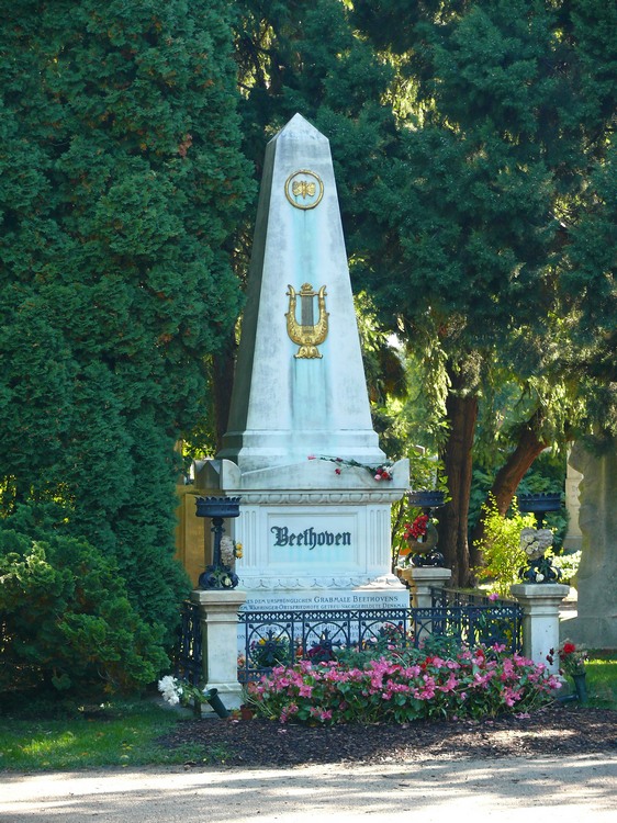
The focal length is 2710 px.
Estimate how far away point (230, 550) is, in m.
18.191
